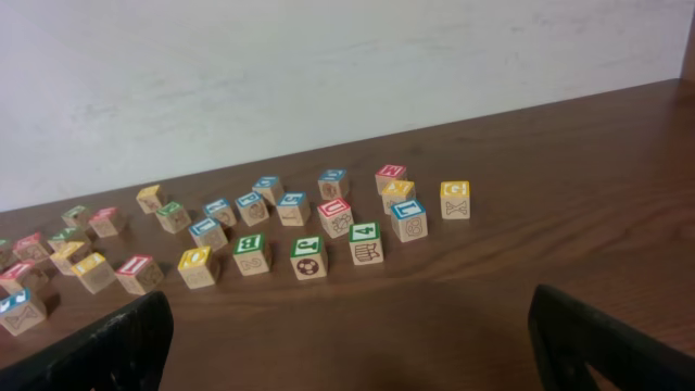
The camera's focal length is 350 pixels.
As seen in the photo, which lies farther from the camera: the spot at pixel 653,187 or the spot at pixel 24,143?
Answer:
spot at pixel 24,143
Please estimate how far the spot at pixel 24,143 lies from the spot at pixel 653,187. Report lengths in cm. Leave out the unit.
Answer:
91.3
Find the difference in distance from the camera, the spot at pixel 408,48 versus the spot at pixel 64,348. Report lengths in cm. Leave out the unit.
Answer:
48.5
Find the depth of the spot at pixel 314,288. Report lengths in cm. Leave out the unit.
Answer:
33.9
